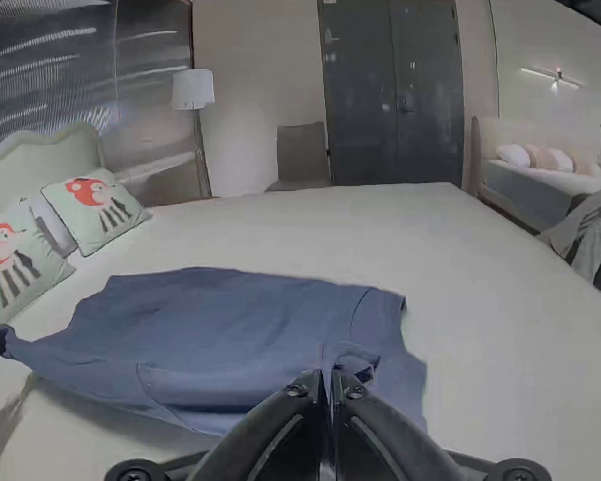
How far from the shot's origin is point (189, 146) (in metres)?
2.515

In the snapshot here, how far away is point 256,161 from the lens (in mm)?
2741

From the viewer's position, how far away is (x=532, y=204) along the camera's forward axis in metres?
1.444

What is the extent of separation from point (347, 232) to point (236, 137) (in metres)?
2.394

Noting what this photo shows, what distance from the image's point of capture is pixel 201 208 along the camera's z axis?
1167mm

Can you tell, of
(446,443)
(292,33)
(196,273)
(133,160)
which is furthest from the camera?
(292,33)

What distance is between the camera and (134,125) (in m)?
1.747

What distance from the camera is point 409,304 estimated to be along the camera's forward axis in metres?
0.377

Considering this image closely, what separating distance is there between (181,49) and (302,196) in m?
2.503

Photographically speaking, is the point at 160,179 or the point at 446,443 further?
the point at 160,179

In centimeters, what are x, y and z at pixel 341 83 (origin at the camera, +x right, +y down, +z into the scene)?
(36.3, -157.3, 235.5)

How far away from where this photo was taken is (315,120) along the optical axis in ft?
8.319

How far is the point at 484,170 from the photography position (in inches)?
86.73

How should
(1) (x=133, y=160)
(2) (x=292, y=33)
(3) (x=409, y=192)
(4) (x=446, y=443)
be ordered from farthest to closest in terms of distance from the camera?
(2) (x=292, y=33) > (1) (x=133, y=160) > (3) (x=409, y=192) > (4) (x=446, y=443)

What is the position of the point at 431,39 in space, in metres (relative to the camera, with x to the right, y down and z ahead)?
(1.256, -2.103, 2.001)

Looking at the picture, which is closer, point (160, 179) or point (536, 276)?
point (536, 276)

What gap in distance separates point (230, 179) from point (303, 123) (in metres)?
0.985

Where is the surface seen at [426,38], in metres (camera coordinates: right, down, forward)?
(1.200, -2.097, 2.008)

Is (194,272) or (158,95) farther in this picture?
(158,95)

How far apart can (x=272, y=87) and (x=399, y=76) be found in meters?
1.284

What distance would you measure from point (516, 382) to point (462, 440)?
0.106 metres

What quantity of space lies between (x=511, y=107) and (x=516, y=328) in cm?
309.3

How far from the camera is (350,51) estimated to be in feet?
7.250
